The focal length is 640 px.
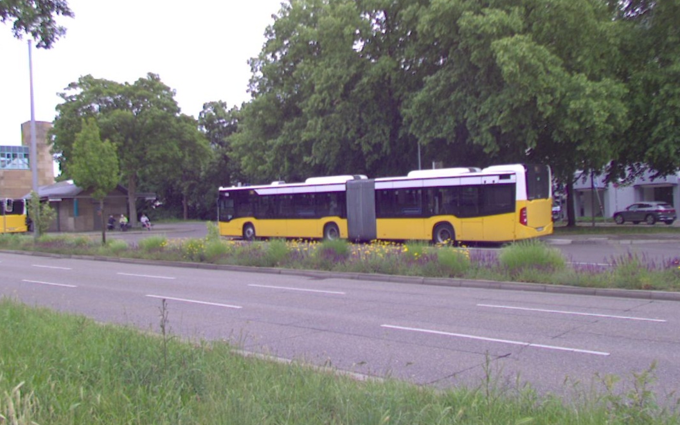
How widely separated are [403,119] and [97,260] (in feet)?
51.2

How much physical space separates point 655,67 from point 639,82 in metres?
1.09

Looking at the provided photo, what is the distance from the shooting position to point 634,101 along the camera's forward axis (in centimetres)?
2776

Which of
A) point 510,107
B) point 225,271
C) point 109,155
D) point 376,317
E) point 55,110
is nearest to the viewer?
point 376,317

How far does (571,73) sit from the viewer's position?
28286 millimetres

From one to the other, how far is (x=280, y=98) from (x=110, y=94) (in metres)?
17.7

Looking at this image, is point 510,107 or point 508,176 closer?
point 508,176

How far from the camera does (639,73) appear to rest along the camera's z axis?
27514 mm

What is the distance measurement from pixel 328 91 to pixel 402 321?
79.3ft

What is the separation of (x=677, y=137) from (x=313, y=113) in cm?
1625

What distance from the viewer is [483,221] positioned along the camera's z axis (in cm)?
2486

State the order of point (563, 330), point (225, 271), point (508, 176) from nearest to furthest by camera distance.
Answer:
point (563, 330) < point (225, 271) < point (508, 176)

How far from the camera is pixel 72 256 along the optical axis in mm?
27532

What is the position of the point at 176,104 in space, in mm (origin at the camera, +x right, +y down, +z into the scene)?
(-13169, -8417, 50584)

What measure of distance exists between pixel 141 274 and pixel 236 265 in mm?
3059

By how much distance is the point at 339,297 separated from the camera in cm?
1272

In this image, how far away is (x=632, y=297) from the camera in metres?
12.9

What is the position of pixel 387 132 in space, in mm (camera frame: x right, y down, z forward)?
(2340, -3911, 32517)

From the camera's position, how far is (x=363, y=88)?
31705 millimetres

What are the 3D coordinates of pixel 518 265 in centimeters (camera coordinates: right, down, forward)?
(404, 118, 1508)

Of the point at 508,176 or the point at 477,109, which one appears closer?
the point at 508,176

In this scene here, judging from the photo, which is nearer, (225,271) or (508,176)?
(225,271)

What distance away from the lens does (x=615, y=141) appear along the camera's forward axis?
92.5ft
